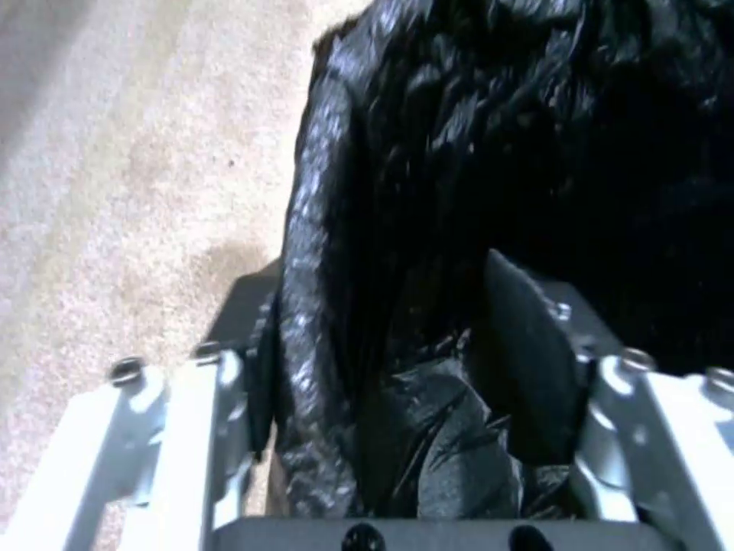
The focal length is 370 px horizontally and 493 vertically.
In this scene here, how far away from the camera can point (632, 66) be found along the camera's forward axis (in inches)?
6.03

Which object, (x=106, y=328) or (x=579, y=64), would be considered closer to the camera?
(x=579, y=64)

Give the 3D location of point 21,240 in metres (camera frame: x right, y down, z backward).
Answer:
(-0.362, -0.026, -0.385)

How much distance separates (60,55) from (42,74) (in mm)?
30

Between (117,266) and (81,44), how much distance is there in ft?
0.895

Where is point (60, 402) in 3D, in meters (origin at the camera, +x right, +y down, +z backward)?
(-0.278, 0.086, -0.332)

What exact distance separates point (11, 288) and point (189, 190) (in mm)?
182

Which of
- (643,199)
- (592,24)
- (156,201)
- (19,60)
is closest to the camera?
(592,24)

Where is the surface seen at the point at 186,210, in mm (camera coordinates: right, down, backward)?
(-202, -53, -411)

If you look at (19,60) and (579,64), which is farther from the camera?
(19,60)

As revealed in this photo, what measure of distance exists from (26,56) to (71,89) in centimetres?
7.9

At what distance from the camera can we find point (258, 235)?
1.335ft

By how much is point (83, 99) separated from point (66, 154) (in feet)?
0.216

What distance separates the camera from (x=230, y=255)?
39.6cm

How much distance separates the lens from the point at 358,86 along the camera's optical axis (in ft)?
0.430

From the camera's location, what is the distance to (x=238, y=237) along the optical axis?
0.404 meters

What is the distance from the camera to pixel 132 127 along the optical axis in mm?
445

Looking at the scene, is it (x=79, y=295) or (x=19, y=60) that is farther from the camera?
(x=19, y=60)

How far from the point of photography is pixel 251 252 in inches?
15.69

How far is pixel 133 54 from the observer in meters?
0.488

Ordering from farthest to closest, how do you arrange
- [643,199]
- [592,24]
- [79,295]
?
[79,295] > [643,199] > [592,24]

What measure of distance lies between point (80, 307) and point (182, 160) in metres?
0.157

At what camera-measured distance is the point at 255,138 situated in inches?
17.84
